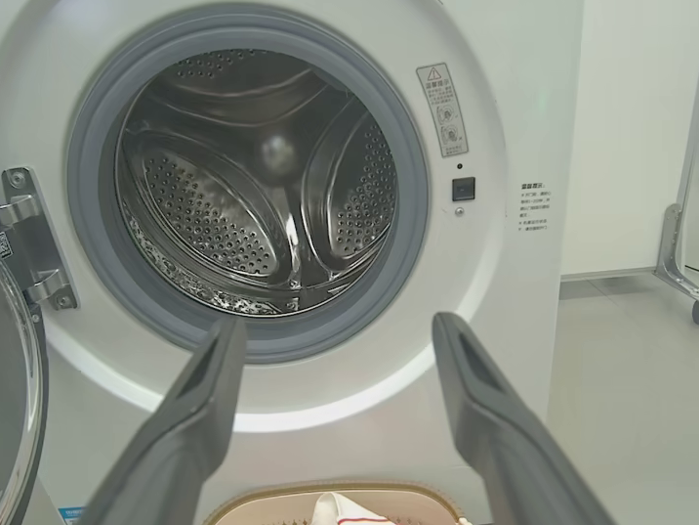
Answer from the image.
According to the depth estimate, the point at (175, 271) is 50.0 cm from the camera.
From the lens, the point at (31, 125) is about 41.5 cm away.
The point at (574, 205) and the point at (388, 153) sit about 90.4 cm from each other.
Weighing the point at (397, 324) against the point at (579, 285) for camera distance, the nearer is the point at (397, 324).
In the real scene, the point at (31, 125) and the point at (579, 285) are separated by 131.3 cm, point to point.
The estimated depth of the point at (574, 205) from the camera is 119.5 cm.
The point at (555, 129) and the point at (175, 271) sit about 39.6 cm from each other.
